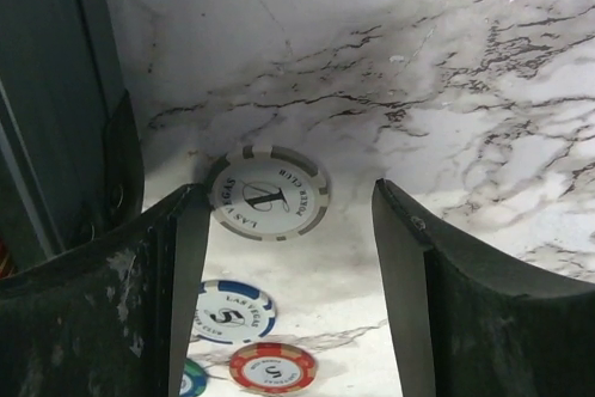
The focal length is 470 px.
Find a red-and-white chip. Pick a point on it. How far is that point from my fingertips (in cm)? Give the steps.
Where the fingertips would meet: at (286, 192), depth ≈ 14.9 cm
Red-and-white chip: at (268, 367), depth ≈ 21.3 cm
Forward = object depth − fingertip depth = 21.3 − 14.9 = 6.4 cm
Right of the fingertips ≈ -1.1 cm
Down from the fingertips ≈ 8.9 cm
Total distance = √(forward² + right² + down²) = √(6.4² + (-1.1)² + 8.9²) = 11.0 cm
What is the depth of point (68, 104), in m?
0.092
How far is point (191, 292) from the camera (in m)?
0.127
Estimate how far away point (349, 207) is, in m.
0.157
